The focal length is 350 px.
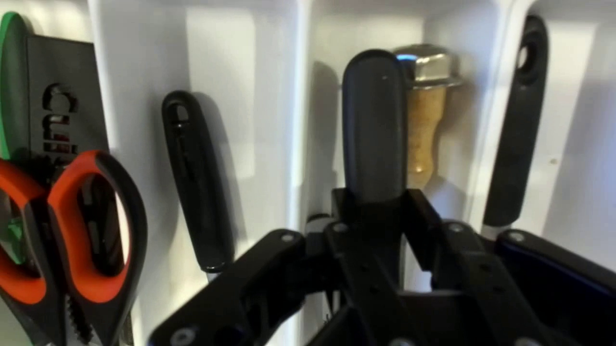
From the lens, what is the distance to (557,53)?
0.669ft

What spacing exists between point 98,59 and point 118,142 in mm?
39

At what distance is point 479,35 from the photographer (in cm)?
17.4

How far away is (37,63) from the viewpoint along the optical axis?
0.625ft

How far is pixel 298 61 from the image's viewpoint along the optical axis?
165 mm

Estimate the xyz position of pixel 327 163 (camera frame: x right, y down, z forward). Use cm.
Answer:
(1.1, -0.7, 21.9)

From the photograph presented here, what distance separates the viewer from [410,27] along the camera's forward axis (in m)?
0.198

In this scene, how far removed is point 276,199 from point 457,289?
0.144 metres

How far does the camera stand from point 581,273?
100mm

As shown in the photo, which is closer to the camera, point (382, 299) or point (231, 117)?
point (382, 299)

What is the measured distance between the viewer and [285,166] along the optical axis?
22.3 centimetres

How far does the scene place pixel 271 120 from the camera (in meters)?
0.214

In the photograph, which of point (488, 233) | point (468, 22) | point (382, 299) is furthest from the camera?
point (488, 233)

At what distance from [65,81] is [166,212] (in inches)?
3.63

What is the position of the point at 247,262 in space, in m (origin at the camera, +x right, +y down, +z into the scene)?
(-0.019, 0.026, 0.106)

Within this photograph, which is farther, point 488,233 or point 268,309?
point 488,233

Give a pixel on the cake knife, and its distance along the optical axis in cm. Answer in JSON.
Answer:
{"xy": [375, 125], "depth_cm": 15.4}

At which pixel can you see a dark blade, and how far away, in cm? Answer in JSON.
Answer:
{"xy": [64, 62], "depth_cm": 19.1}

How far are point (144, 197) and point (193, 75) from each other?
76 mm
